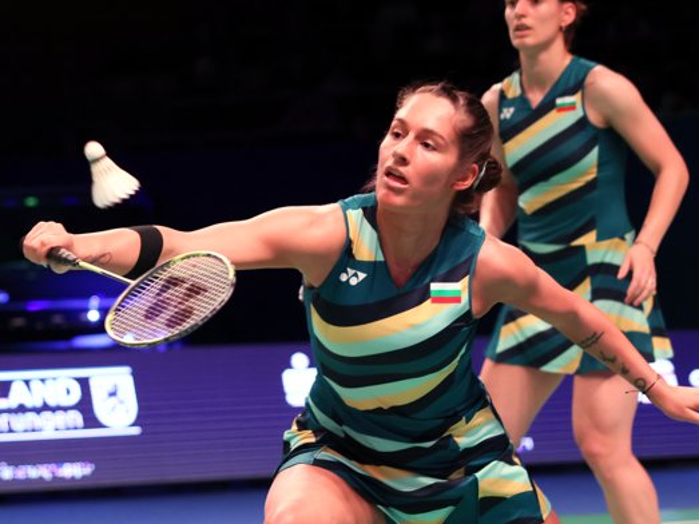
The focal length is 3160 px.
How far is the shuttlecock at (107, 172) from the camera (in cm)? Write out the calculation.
Edges: (84, 145), (135, 194)
True size ≈ 13.9 cm
Size in the image = sqrt((135 - 84)^2 + (194 - 145)^2) = 71 px
Distance = focal length * true size / size in the image = 3160 * 13.9 / 71 = 618.6 cm
